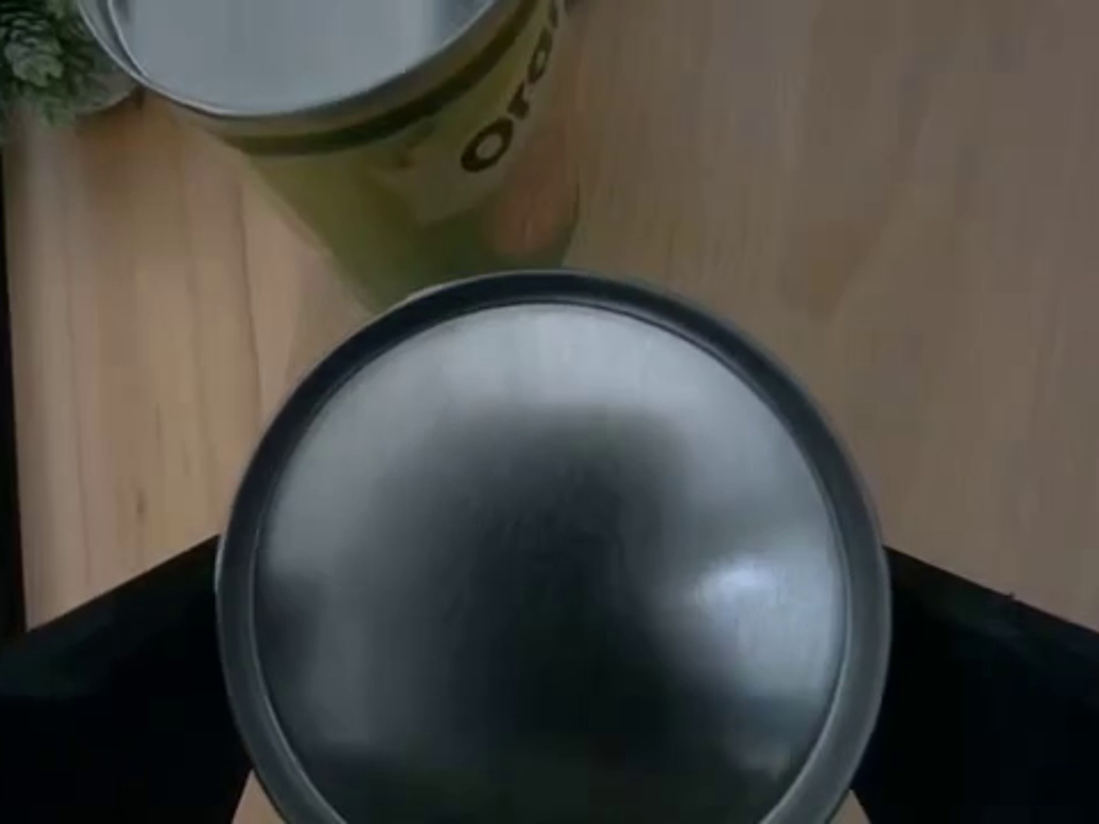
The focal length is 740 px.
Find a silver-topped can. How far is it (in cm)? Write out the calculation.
Location: (548, 575)
Opposite edges: (218, 548), (880, 548)
Size in the image = 880 - 218 = 662 px
Physical size ≈ 6.9 cm
Depth = focal length · physical size / size in the image = 740 · 6.9 / 662 = 7.7 cm
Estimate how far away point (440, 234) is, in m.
0.130
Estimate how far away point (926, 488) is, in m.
0.160
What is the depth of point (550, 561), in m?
0.079
